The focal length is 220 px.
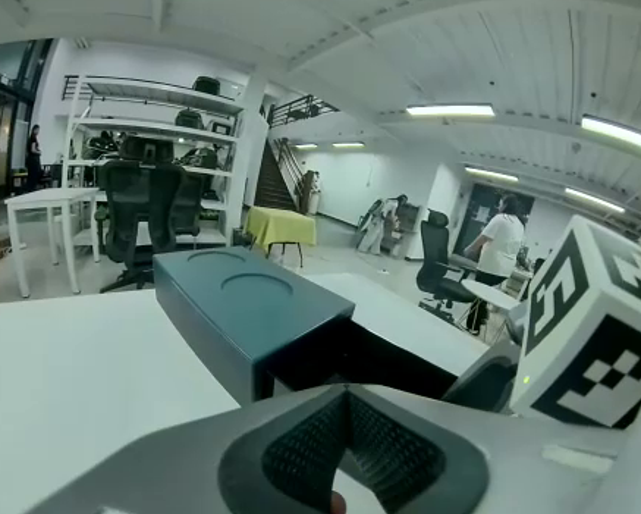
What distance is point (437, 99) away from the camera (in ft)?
8.96

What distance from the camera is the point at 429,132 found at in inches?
158.26

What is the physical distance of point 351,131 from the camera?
5.15 meters

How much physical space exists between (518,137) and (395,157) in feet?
8.96

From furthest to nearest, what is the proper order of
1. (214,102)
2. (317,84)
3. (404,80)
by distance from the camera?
(317,84) > (404,80) > (214,102)

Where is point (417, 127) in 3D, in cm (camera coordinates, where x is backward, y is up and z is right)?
(-393.4, 268.5, 188.2)

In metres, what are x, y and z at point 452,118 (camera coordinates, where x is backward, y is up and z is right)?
(-2.816, 2.219, 1.970)

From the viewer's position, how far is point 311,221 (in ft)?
9.13

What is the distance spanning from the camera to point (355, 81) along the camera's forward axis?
3.02 m

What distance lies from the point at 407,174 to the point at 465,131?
162.7 cm

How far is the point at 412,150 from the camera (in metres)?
4.60

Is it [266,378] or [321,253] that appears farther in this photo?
[321,253]

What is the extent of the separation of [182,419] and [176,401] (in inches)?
0.82

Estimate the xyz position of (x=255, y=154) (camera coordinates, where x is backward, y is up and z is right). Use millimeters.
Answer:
(-4879, 2340, -1496)

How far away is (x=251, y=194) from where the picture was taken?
204.39 inches

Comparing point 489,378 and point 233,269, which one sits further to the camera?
point 233,269

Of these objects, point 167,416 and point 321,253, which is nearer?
point 167,416

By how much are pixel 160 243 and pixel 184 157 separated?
1.68 metres

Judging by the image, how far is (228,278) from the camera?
265mm

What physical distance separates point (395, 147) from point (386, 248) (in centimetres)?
246.9

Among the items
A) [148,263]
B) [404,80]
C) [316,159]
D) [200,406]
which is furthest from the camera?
[316,159]

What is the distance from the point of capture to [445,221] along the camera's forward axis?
2173 millimetres

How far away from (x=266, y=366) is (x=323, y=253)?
3791 millimetres
